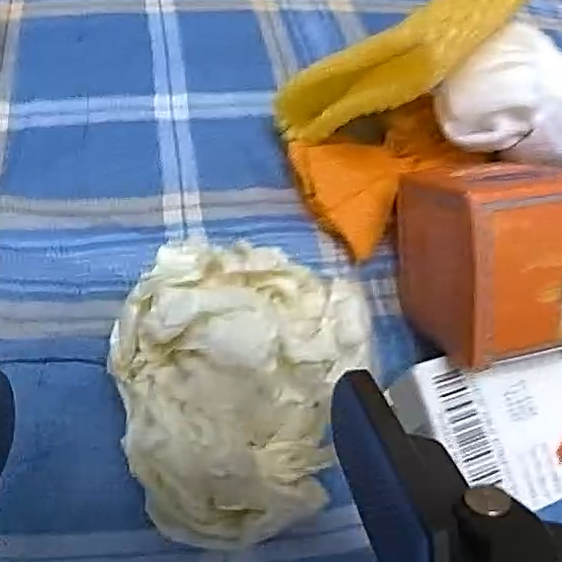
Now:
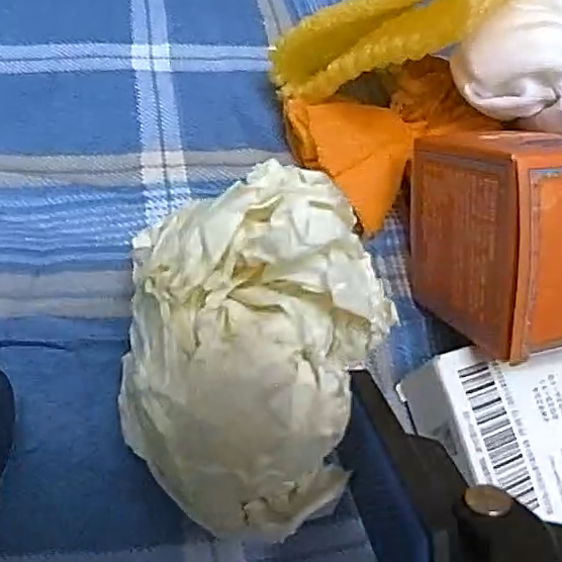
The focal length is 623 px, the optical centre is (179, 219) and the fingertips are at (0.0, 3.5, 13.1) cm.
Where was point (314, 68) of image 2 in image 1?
[313, 114]
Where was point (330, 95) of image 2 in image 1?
[326, 138]
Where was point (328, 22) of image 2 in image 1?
[321, 74]
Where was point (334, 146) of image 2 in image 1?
[330, 182]
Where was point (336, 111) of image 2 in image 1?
[331, 152]
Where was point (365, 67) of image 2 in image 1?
[353, 113]
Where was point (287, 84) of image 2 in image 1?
[290, 128]
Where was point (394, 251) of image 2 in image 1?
[386, 273]
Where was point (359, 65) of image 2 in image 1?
[348, 112]
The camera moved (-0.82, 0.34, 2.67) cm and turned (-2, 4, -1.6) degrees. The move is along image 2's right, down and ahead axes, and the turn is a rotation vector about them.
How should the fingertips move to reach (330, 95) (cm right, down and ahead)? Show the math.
Same point in image 1: (326, 138)
Lens distortion: small
Without the rotation = (326, 138) rotated by (2, -4, 1.6) degrees = (284, 121)
Shift in x = 284 - 330 = -46 px
Pixels from centre = 284 - 179 = 105 px
Depth = (focal length * move right - pixels from centre * move ahead) / shift = (623 * (-0.82) - 105 * 2.67) / (-46) = (-510.86 - 280.35) / (-46) = -791.21 / (-46) = 17.2 cm
Right of the camera ~ 4.3 cm
Down from the camera ~ -3.5 cm
From the fingertips = (right, down, depth) - fingertips = (4.3, -3.5, 17.2) - (0.0, 3.5, 13.1) = (4.3, -7.0, 4.1) cm
Between the fingers? no
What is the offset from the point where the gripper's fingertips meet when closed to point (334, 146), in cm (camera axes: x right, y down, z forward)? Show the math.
Same point in image 1: (330, 182)
Lens distortion: small
Without the rotation = (330, 182) rotated by (2, -4, 1.6) degrees = (286, 164)
Shift in x = 286 - 334 = -48 px
Pixels from centre = 286 - 179 = 107 px
Depth = (focal length * move right - pixels from centre * move ahead) / shift = (623 * (-0.82) - 107 * 2.67) / (-48) = (-510.86 - 285.69) / (-48) = -796.55 / (-48) = 16.6 cm
Right of the camera = (x - centre x) * depth / focal length = (334 - 179) * 16.6 / 623 = 4.1 cm
Down from the camera = (y - centre y) * depth / focal length = (146 - 219) * 16.6 / 623 = -1.9 cm
From the fingertips = (right, down, depth) - fingertips = (4.1, -1.9, 16.6) - (0.0, 3.5, 13.1) = (4.1, -5.4, 3.5) cm
Between the fingers? no
